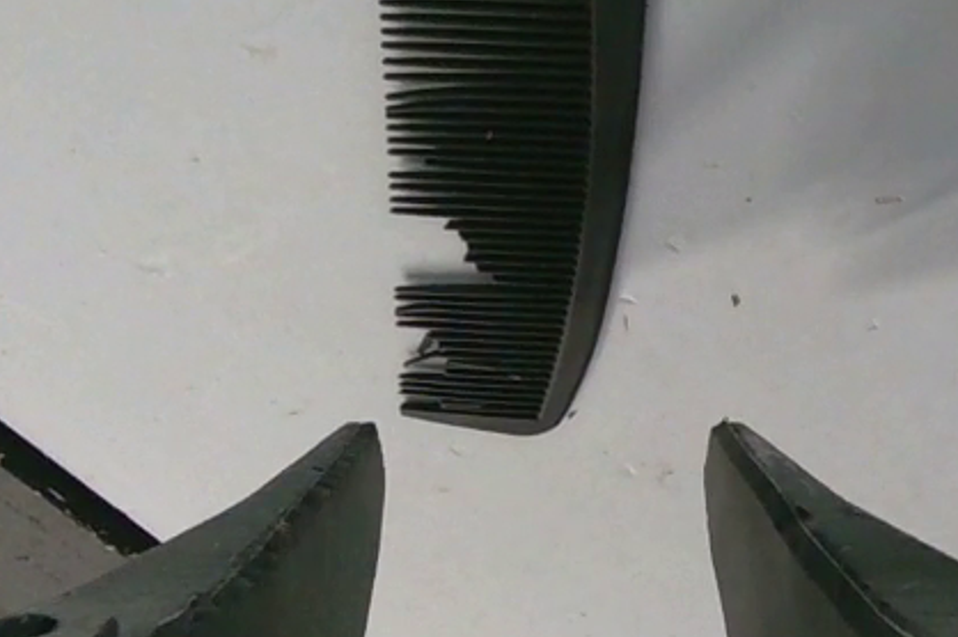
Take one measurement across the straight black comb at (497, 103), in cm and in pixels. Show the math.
True size: about 3.6 cm
Opposite edges: (388, 103), (635, 103)
Size in the image = 635 - 388 = 247 px
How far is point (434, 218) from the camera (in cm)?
15.7
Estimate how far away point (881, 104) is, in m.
0.14
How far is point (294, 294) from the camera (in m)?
0.17
